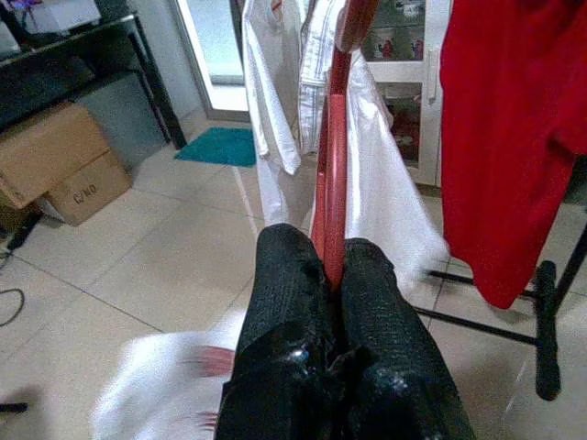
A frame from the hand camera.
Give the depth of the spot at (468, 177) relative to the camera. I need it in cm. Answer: 70.0 centimetres
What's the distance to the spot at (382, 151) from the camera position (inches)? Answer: 24.3 inches
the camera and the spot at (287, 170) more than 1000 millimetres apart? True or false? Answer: False
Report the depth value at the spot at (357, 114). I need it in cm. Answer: 59.5 centimetres
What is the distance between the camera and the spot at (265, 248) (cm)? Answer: 8.3 centimetres
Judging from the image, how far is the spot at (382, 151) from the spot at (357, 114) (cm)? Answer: 7.5 centimetres
